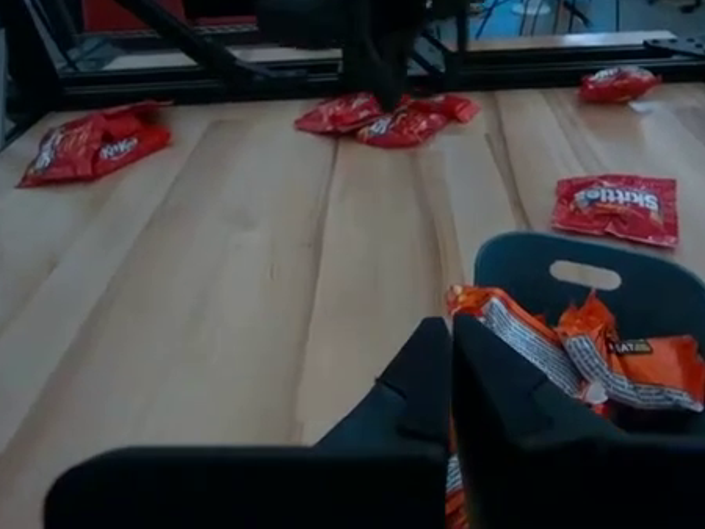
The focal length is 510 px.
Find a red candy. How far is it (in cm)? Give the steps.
Pixel: (618, 205)
Edges: (556, 204), (675, 213)
Size in pixels = sqrt((675 - 556)**2 + (213 - 204)**2) = 119 px
True size ~ 7.9 cm
Depth = focal length * true size / size in pixels = 510 * 7.9 / 119 = 33.9 cm
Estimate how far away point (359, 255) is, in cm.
34.2
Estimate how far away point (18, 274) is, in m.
0.34
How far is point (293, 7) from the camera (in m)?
0.30
